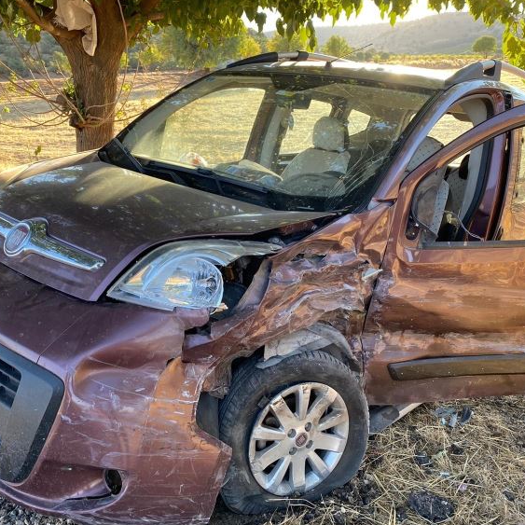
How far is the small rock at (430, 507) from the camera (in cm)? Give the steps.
Endpoints: (408, 497), (452, 516)
Actual size ≈ 22.1 cm
Size in the image = √((452 - 408)² + (516 - 497)²) = 48 px
Focal length ≈ 570 px
Depth = focal length · actual size / size in the image = 570 · 22.1 / 48 = 262.4 cm
